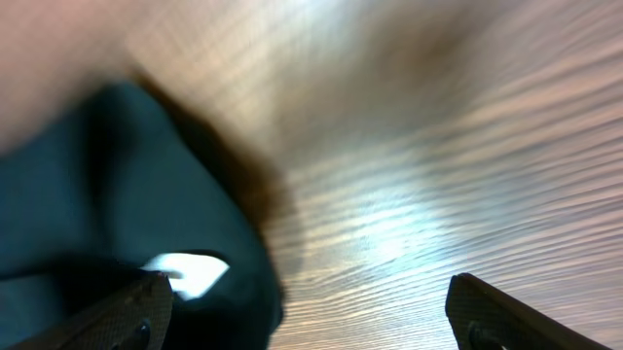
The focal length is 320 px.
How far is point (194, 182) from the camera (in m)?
0.18
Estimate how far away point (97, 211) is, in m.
0.19
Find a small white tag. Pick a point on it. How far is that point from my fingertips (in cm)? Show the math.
Where the fingertips would meet: at (307, 289), depth ≈ 9.5 cm
Small white tag: at (198, 270), depth ≈ 20.5 cm
Forward = object depth - fingertip depth = 20.5 - 9.5 = 11.0 cm
Right of the fingertips ≈ -7.2 cm
Down from the fingertips ≈ 2.8 cm
Total distance = √(forward² + right² + down²) = √(11.0² + (-7.2)² + 2.8²) = 13.4 cm
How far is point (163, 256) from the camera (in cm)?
19.9
